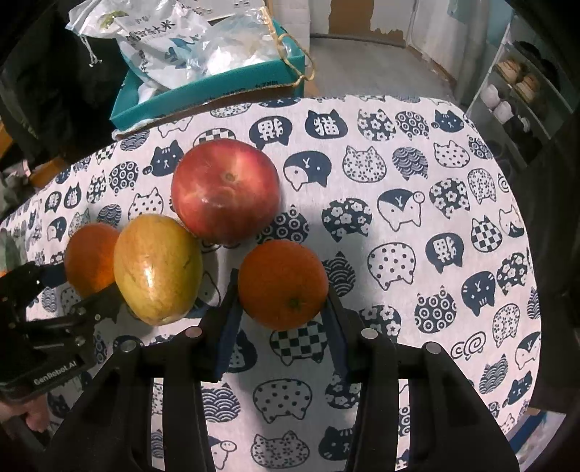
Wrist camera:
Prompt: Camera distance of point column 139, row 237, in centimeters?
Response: Estimated at 11.0 cm.

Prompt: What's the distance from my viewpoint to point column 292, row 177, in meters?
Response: Maybe 0.181 m.

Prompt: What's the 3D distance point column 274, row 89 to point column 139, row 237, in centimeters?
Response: I get 33.1 cm.

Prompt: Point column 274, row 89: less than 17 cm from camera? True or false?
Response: False.

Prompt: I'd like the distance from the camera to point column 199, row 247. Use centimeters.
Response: Its depth is about 13.9 cm.

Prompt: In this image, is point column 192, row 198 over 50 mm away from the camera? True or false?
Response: True.

